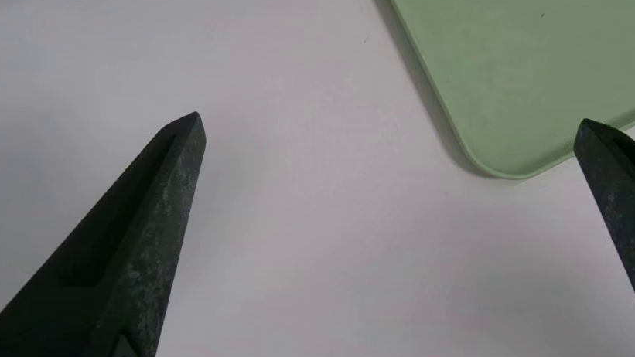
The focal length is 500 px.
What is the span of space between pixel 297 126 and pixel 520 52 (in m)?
0.147

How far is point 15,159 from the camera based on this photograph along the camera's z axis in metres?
0.298

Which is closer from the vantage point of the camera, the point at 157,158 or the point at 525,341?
the point at 157,158

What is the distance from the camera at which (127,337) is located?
0.265 ft

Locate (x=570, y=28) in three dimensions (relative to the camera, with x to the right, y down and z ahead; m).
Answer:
(0.161, -0.095, 0.302)

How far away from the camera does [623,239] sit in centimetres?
10.0

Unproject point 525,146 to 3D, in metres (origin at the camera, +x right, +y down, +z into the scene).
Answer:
(0.129, -0.020, 0.298)

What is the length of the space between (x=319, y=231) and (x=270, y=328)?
0.062m

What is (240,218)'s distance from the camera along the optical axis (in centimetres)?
29.7

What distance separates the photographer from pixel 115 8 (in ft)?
0.991

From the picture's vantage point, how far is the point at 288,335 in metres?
0.294

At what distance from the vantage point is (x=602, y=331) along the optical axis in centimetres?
29.6

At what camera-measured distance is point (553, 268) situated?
0.975ft

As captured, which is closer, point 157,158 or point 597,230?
point 157,158

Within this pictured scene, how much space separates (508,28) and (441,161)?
95 millimetres

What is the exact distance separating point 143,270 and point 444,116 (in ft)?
0.801

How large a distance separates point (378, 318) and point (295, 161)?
105mm

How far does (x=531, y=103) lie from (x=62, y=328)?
292 millimetres

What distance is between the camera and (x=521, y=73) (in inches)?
11.82

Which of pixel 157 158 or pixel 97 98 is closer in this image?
pixel 157 158

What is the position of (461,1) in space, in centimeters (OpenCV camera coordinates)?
(9.1, -11.1, 30.2)
